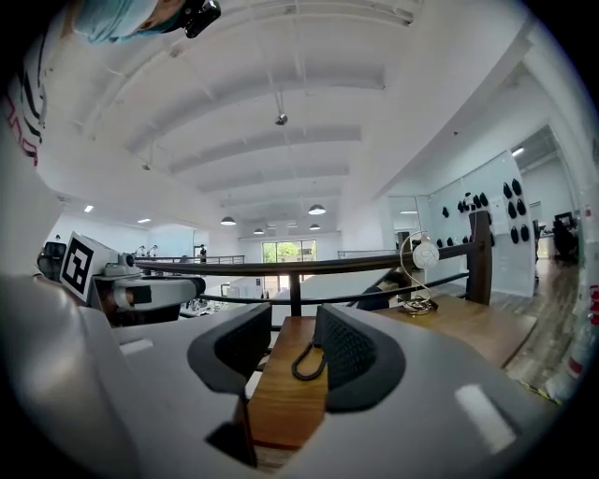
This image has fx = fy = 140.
[request] Which is at less depth: the point at (355,128) or the point at (210,166)? Return JSON.
[reply] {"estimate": "point at (355,128)"}
[request] distance camera the point at (422,179)
In feet, please. Return JSON.
[reply] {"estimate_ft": 9.0}
[request] how far away is the point at (377,237) from the camera in this shot
In feet, please. Return JSON.
[reply] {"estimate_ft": 11.1}
[request] For this image, is the camera closer to the point at (217,167) or not, when compared with the point at (248,143)? Return JSON.
[reply] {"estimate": false}
